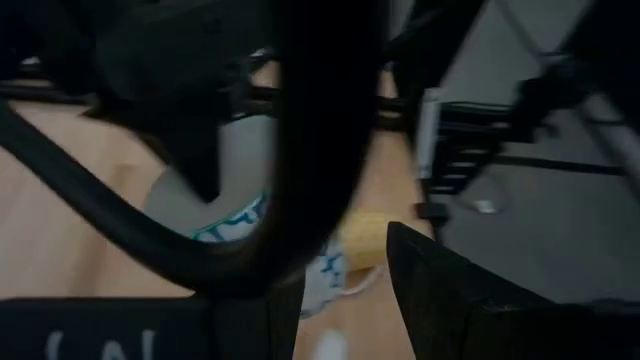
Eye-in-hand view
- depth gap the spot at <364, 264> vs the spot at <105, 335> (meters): 0.375
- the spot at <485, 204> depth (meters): 1.693
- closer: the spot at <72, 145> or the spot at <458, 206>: spot at <72, 145>
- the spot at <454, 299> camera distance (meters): 0.064
